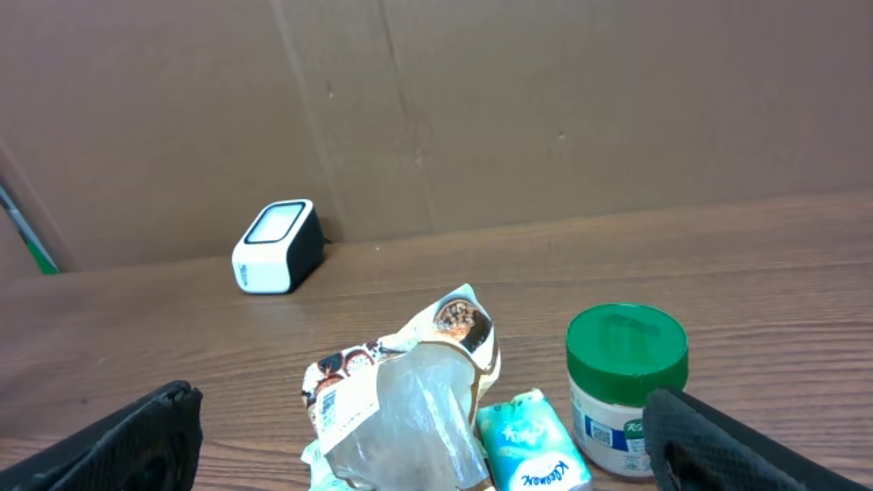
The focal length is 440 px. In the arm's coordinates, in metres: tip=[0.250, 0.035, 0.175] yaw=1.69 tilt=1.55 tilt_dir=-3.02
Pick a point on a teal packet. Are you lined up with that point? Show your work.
Teal packet: pixel (535, 458)
Going straight down, the gripper lands: below the image
Error right in the image: about 0.028 m
Error up in the image: about 0.106 m
Image right, in the arm's axes = (cos(yaw), sin(yaw)) = (cos(1.69), sin(1.69)) = (-0.119, 0.993)
Image up, in the arm's axes = (-sin(yaw), cos(yaw)) = (-0.993, -0.119)
Move = error right * image right + error up * image up = 0.028 * (-0.119, 0.993) + 0.106 * (-0.993, -0.119) = (-0.109, 0.015) m
Target = tip + move = (0.250, 0.035) + (-0.109, 0.015) = (0.141, 0.050) m
Length of the move = sqrt((-0.109)^2 + 0.015^2) = 0.110 m
Lined up (within 0.02 m)? 0.110 >= 0.02, so no
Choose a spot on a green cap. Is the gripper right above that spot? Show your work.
Green cap: pixel (625, 338)
Going straight down, the gripper lands: below the image
Error right in the image: about 0.090 m
Error up in the image: about 0.134 m
Image right, in the arm's axes = (cos(yaw), sin(yaw)) = (cos(1.69), sin(1.69)) = (-0.119, 0.993)
Image up, in the arm's axes = (-sin(yaw), cos(yaw)) = (-0.993, -0.119)
Move = error right * image right + error up * image up = 0.090 * (-0.119, 0.993) + 0.134 * (-0.993, -0.119) = (-0.144, 0.073) m
Target = tip + move = (0.250, 0.035) + (-0.144, 0.073) = (0.106, 0.108) m
Length of the move = sqrt((-0.144)^2 + 0.073^2) = 0.161 m
Lined up (within 0.02 m)? 0.161 >= 0.02, so no
